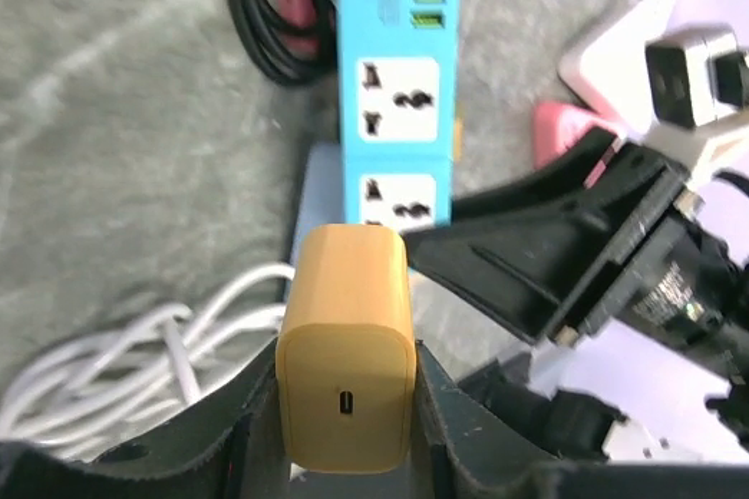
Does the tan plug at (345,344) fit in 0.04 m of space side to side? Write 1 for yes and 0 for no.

1

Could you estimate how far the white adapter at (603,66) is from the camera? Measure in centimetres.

About 56.7 cm.

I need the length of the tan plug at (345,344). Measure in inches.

Around 2.4 in long.

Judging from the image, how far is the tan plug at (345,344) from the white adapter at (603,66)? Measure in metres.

About 0.564 m, straight-line.

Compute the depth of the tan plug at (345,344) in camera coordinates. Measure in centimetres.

11.1 cm.

